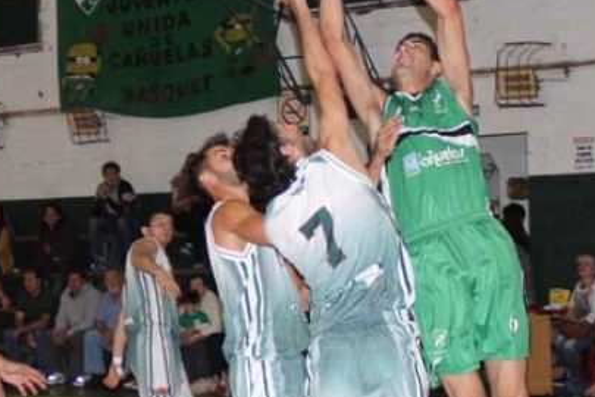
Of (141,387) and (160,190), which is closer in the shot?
(141,387)

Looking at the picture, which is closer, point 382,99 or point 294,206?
point 294,206

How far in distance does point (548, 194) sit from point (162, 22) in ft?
18.0

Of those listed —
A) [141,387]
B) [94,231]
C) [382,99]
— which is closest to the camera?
[382,99]

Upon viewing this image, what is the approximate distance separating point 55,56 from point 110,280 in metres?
4.25

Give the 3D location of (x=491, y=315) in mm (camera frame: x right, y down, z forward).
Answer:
(789, 475, 5397)

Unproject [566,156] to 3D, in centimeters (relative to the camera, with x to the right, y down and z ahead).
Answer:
(293, -46, 1447)

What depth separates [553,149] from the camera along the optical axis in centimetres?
1453

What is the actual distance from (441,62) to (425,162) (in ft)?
1.49

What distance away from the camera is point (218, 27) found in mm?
16306

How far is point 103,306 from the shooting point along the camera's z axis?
50.7ft

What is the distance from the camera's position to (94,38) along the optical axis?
1748cm

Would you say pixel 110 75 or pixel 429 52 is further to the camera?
pixel 110 75

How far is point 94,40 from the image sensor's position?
1748cm

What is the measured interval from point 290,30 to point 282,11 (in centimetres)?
46

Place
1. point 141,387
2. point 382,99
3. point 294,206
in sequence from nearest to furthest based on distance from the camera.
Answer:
point 294,206
point 382,99
point 141,387

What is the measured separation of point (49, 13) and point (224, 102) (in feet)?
10.8

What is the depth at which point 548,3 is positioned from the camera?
14.6 m

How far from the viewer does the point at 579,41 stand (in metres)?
14.4

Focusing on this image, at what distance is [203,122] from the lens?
1661 centimetres

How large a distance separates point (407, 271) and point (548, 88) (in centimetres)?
1025

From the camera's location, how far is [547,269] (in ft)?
48.0

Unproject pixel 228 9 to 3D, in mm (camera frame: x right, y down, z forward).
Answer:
(-846, -2313, 16196)
